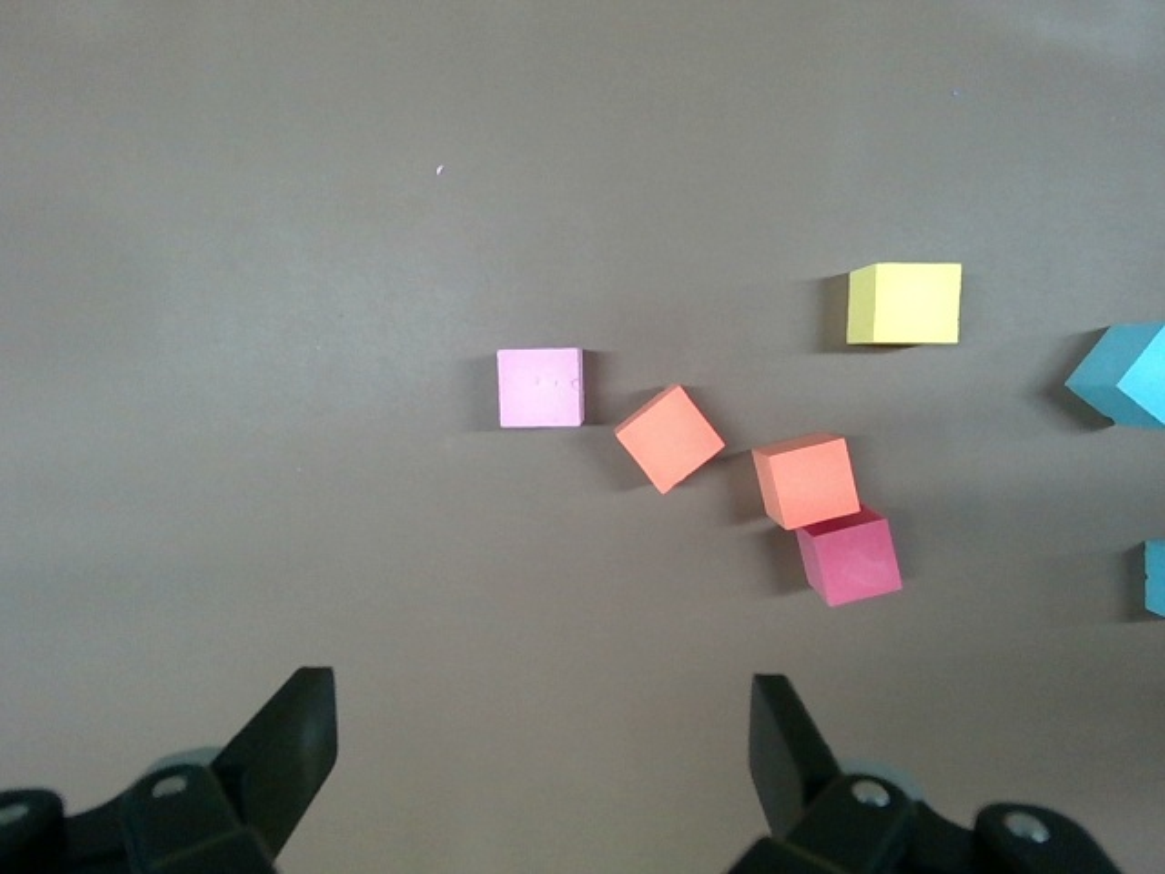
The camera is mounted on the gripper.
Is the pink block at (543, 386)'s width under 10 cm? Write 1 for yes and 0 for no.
1

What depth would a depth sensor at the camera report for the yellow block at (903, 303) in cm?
~53.0 cm.

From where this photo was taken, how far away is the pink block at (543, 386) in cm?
~54.4 cm.

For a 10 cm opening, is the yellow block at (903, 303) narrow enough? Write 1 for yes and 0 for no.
1

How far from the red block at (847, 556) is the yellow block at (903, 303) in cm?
~19.9 cm.

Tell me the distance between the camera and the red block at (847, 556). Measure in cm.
~55.3 cm.

